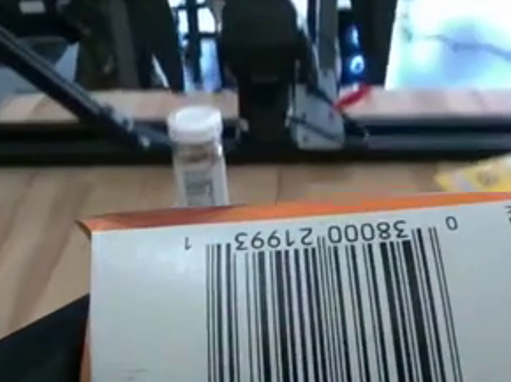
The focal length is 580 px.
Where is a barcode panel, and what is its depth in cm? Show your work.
Pixel: (328, 319)
Edges: (208, 329), (451, 312)
Apparent size = sqrt((451 - 208)**2 + (329 - 312)**2) = 244 px
Physical size ~ 3.1 cm
Depth = focal length * physical size / apparent size = 580 * 3.1 / 244 = 7.4 cm
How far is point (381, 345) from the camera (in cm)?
7.2
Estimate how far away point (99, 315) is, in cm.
7.6
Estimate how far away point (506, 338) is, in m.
0.071
